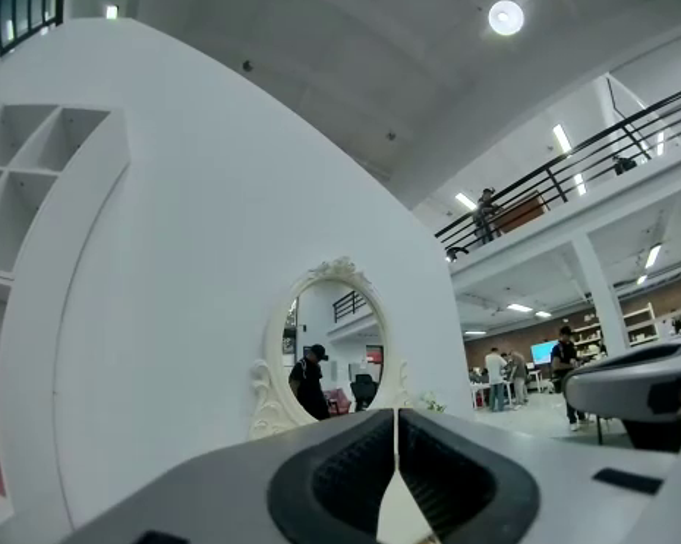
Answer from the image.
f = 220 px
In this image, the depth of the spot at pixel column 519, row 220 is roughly 2.657 m.
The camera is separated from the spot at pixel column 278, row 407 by 0.623 m.
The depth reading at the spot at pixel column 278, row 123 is 1.240 m.
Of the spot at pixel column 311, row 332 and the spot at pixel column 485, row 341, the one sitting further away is the spot at pixel column 485, row 341.
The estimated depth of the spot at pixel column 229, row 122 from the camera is 1.056 m.
